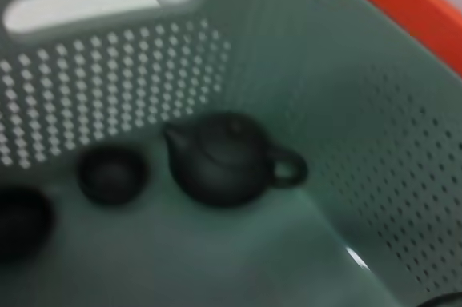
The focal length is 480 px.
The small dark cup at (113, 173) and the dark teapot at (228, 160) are eight centimetres apart.
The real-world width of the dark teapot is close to eight centimetres.
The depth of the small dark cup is thirty-four centimetres.
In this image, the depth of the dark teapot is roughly thirty-four centimetres.
